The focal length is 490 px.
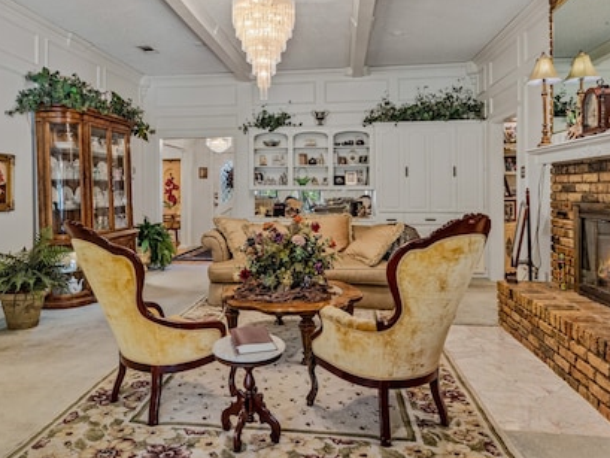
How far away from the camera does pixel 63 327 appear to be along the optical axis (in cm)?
414

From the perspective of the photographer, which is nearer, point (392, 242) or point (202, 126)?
point (392, 242)

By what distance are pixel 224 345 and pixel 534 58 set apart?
4098 mm

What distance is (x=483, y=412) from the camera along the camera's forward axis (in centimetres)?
274

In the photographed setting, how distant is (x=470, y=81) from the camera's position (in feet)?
22.4

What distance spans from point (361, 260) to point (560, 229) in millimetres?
1699

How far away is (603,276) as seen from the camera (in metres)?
3.62

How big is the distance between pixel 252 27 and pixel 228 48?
186 cm

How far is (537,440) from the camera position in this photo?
97.1 inches

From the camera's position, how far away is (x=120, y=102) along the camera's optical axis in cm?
570

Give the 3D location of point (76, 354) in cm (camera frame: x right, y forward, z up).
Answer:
(-166, 349, -91)

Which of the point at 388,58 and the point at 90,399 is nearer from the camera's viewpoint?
the point at 90,399

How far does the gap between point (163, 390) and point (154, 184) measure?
5.20 m

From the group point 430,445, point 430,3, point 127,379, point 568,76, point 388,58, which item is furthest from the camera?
point 388,58

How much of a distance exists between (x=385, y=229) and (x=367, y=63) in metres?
2.89

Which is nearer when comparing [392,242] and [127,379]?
[127,379]

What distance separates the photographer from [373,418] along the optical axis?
8.57 ft

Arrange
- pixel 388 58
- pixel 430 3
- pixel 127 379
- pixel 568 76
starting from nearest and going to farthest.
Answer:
pixel 127 379
pixel 568 76
pixel 430 3
pixel 388 58

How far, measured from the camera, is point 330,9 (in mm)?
4617

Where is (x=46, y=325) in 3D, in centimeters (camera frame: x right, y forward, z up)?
(-226, 417, -85)

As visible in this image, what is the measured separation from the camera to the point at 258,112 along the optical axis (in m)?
7.26

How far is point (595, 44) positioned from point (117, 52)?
5111mm

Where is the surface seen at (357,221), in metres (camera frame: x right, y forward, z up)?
(0.70, 6.82, 0.11)
